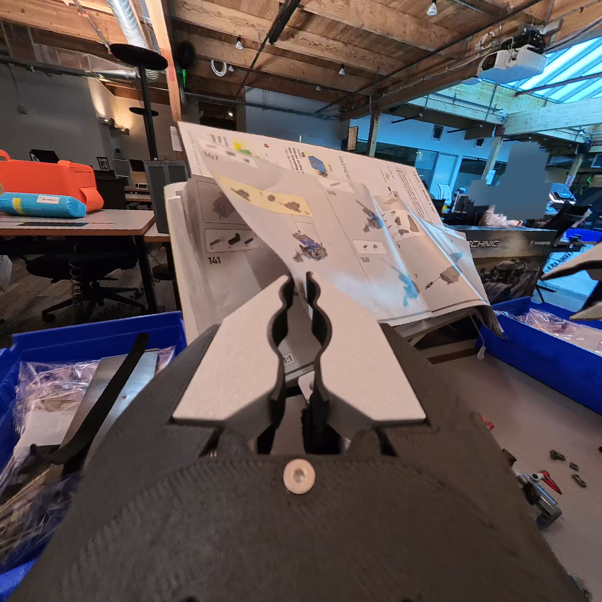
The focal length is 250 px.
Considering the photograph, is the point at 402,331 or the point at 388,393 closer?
the point at 388,393

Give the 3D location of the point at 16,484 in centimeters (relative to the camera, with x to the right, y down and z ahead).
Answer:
(-25.0, 16.1, 22.2)

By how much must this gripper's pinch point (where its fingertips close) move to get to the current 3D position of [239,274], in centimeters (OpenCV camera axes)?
(-5.7, -0.9, 8.1)

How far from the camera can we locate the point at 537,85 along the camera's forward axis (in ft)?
15.27

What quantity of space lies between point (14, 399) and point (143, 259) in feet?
5.16

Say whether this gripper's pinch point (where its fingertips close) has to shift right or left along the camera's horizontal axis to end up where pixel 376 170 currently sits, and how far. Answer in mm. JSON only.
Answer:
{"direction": "right", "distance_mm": 129}

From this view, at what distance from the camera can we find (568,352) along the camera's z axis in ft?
1.50

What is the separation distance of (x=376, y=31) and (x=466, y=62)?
1.70m

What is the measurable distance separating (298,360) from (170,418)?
0.16 meters

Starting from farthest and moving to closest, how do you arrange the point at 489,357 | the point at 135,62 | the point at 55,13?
the point at 55,13 → the point at 135,62 → the point at 489,357

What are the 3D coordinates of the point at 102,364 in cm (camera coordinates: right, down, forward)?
(-27.9, 9.0, 35.6)

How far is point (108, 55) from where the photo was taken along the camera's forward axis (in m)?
4.80

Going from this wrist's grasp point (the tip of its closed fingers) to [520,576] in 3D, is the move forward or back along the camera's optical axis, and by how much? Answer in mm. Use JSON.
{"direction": "back", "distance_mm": 114}

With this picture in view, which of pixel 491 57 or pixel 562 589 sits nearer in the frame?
pixel 562 589

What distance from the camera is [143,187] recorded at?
458.4 centimetres

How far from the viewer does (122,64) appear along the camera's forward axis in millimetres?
4833

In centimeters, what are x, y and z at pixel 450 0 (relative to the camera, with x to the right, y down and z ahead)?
(202.1, -406.9, 342.3)

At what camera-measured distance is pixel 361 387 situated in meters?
0.07

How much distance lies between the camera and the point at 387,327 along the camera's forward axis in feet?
0.30

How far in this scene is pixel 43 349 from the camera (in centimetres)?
36.3

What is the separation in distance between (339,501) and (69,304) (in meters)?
2.54

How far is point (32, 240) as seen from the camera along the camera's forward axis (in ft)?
4.19

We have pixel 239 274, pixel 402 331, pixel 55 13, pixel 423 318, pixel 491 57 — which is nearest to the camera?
pixel 239 274

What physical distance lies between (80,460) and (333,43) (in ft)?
21.63

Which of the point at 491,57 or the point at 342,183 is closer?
the point at 342,183

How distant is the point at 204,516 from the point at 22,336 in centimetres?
47.8

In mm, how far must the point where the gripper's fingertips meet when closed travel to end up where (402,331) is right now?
188
